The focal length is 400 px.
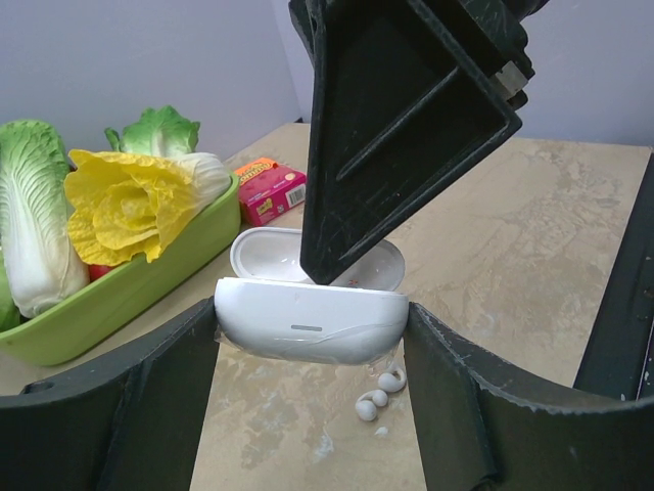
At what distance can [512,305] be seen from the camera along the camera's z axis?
375 millimetres

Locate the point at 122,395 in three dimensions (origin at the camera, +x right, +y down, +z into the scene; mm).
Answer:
(-42, 29, 78)

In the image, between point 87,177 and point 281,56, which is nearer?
point 87,177

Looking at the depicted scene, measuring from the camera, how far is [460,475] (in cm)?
8.6

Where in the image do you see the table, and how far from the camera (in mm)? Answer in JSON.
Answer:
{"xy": [511, 266], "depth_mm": 415}

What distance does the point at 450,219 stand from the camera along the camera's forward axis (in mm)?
503

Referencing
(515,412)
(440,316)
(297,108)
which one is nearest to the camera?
(515,412)

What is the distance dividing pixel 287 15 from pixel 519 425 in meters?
0.925

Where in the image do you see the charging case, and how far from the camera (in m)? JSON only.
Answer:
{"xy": [306, 325], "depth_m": 0.128}

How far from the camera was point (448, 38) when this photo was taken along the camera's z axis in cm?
10.8

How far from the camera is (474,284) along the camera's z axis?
406 millimetres

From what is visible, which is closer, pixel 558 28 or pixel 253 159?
pixel 558 28

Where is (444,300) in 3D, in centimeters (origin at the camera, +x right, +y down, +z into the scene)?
(11.1, 5.2, 40.0)

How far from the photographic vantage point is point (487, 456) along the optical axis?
0.236 ft

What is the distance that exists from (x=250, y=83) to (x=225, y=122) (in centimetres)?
10.5

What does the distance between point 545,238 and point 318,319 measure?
39.2cm

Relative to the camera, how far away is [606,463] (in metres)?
0.047

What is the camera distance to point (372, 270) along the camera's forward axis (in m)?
0.150

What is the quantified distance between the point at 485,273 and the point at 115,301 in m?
0.406
